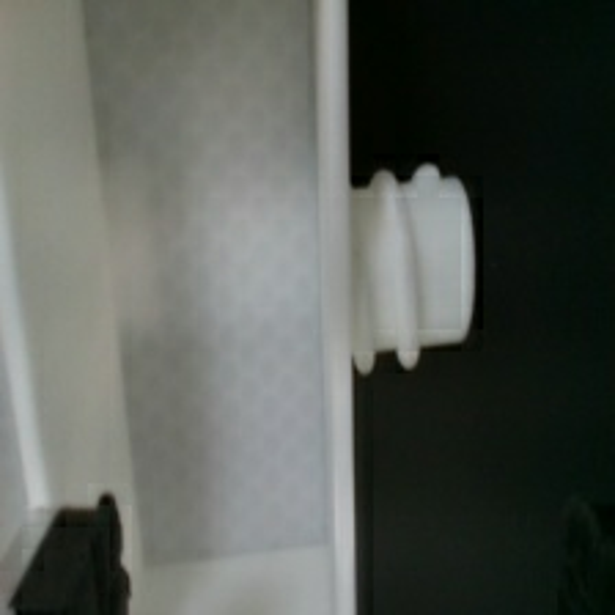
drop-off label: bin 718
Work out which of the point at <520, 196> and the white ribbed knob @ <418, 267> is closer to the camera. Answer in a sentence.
The white ribbed knob @ <418, 267> is closer to the camera.

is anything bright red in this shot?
no

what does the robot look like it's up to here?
unclear, maybe approaching a white threaded part

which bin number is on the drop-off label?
718

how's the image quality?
soft and blurry, low detail

